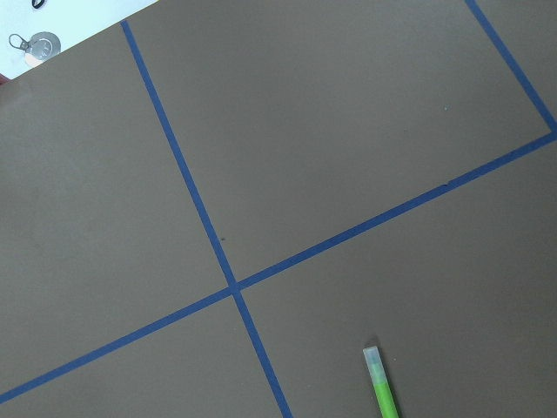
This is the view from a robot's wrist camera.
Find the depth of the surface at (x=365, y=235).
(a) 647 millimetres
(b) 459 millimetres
(b)
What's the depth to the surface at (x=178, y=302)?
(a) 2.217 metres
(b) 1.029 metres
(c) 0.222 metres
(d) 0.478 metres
(d)
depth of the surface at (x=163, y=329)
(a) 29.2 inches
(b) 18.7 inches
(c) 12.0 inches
(b)
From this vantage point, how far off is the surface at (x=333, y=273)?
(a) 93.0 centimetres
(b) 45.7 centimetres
(b)
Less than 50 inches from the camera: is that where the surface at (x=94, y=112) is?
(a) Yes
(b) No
(a)
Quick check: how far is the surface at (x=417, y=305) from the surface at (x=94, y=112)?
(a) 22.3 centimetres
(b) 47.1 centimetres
(b)
